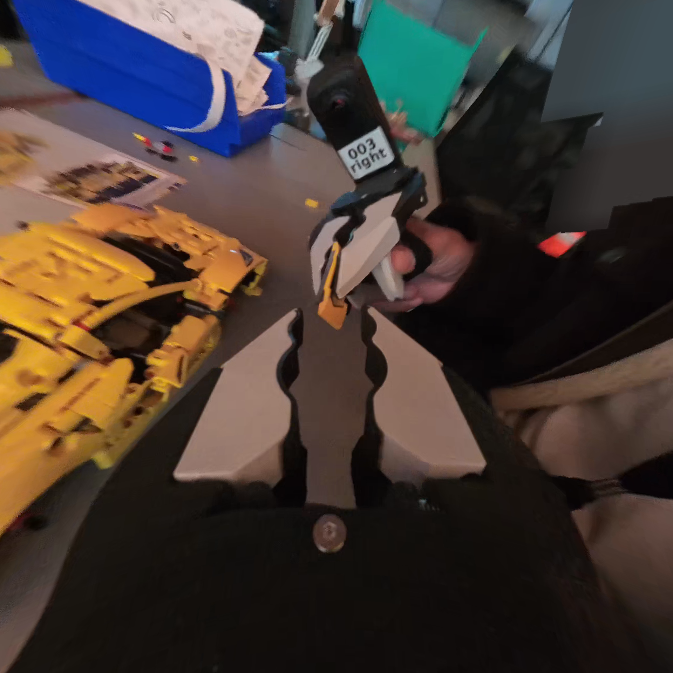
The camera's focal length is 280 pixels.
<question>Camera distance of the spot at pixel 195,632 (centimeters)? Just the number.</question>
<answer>3.9</answer>
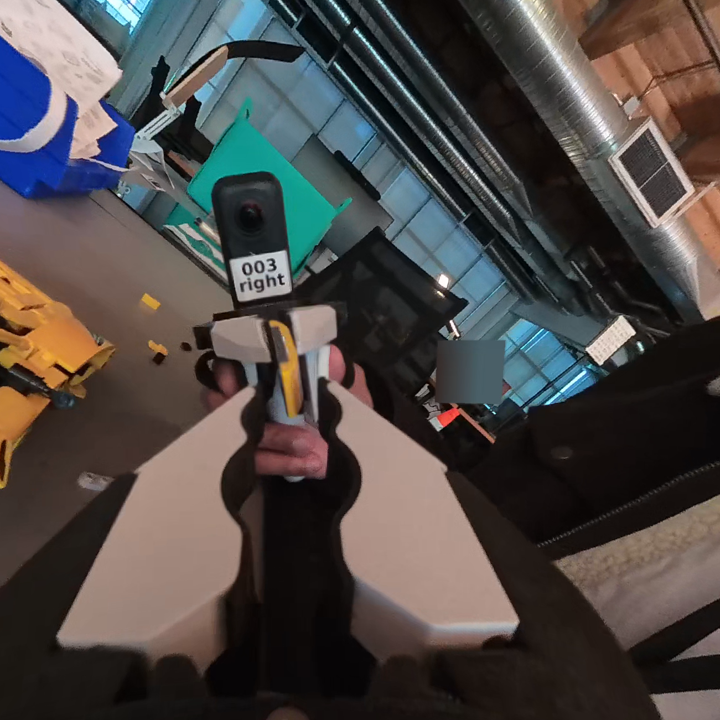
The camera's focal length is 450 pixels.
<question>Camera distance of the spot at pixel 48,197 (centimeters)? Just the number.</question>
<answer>46.4</answer>
